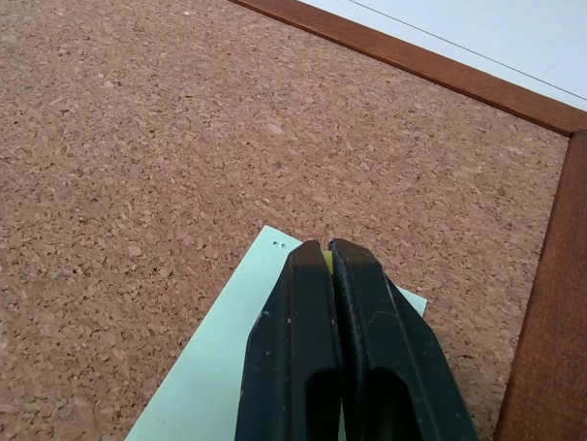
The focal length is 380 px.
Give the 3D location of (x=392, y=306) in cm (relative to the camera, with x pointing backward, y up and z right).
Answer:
(-7.0, -1.6, 1.8)

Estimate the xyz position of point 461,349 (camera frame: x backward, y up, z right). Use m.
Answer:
(-0.099, -0.033, 0.044)

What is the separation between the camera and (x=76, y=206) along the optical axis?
0.112m

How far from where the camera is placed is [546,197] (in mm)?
130

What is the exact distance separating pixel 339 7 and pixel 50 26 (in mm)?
141

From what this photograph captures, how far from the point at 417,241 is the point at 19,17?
18.9 cm

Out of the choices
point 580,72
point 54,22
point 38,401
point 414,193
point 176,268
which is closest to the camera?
point 38,401

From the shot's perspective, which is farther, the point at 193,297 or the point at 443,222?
the point at 443,222

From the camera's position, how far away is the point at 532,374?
95mm

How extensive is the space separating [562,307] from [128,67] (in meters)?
0.170

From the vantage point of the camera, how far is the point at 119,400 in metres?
0.085

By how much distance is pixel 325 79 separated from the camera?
155mm

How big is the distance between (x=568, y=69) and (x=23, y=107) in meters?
0.243

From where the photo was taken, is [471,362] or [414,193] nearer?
[471,362]

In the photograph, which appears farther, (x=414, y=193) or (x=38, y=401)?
(x=414, y=193)

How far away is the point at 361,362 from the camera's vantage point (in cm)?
6.1

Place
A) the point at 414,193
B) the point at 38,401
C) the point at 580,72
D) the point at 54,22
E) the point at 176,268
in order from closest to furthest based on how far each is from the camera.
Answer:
the point at 38,401
the point at 176,268
the point at 414,193
the point at 54,22
the point at 580,72

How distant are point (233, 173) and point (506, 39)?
173 mm

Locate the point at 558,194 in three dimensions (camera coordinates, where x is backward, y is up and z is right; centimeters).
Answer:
(-13.0, 0.9, 9.1)

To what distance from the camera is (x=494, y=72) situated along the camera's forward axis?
0.182 metres

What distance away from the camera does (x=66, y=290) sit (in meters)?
0.098

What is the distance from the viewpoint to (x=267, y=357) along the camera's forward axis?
63 millimetres

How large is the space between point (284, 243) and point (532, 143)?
0.106 m
